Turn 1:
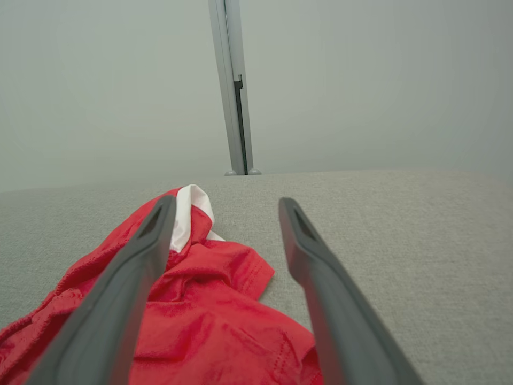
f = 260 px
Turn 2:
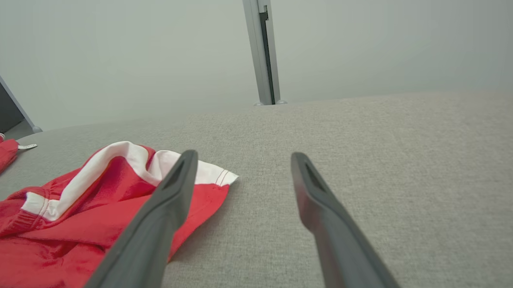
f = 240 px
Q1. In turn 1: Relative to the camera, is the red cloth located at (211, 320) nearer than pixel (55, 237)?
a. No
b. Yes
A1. b. Yes

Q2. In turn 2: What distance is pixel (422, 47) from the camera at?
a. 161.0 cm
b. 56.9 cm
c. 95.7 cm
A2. b. 56.9 cm

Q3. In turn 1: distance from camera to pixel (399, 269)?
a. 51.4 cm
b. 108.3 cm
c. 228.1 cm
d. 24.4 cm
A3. d. 24.4 cm

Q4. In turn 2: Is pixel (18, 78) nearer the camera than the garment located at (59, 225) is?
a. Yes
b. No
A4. b. No

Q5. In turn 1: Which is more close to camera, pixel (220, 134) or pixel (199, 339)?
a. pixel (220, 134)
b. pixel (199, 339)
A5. b. pixel (199, 339)

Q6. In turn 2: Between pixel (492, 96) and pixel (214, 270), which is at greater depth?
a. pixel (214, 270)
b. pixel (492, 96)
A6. b. pixel (492, 96)

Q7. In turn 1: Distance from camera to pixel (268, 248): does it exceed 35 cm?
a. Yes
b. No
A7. b. No

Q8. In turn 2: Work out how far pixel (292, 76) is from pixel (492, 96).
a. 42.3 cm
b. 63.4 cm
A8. a. 42.3 cm

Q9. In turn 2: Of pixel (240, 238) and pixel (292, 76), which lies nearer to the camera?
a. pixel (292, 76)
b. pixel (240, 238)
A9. b. pixel (240, 238)

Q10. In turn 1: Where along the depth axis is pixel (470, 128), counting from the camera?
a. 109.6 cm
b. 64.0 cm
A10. b. 64.0 cm

